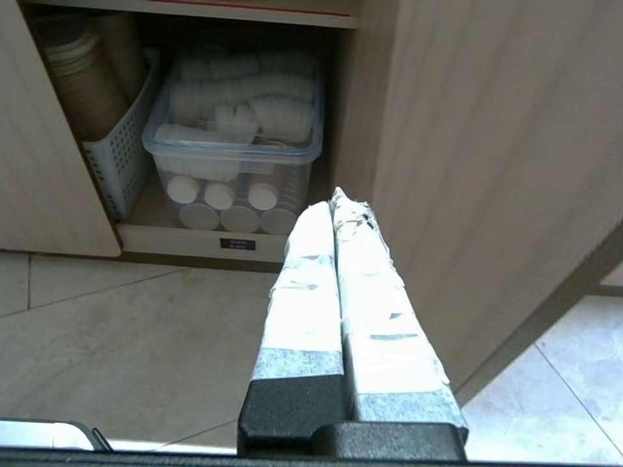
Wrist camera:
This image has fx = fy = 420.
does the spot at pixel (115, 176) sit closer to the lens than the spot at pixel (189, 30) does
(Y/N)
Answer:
Y
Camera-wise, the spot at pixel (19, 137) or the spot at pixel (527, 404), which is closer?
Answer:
The spot at pixel (19, 137)
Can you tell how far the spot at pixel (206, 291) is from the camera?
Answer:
85.2 centimetres
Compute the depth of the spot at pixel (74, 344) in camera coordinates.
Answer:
75.4 centimetres
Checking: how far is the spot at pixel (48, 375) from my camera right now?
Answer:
71.3 centimetres
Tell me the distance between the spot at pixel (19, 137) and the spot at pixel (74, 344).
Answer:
38.2 centimetres
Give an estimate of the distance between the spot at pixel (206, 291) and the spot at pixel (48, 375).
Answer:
31.3 centimetres
